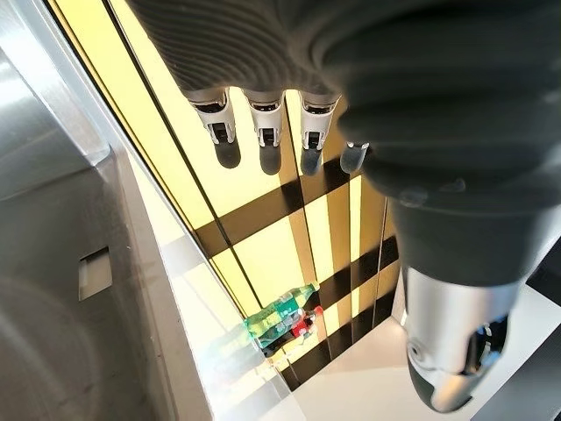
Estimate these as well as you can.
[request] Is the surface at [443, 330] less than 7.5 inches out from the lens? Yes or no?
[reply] Yes.
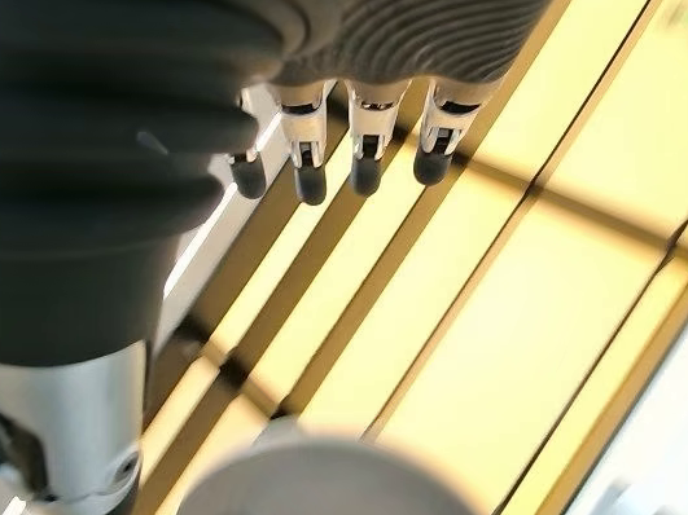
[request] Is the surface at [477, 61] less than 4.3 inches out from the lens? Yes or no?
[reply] Yes.
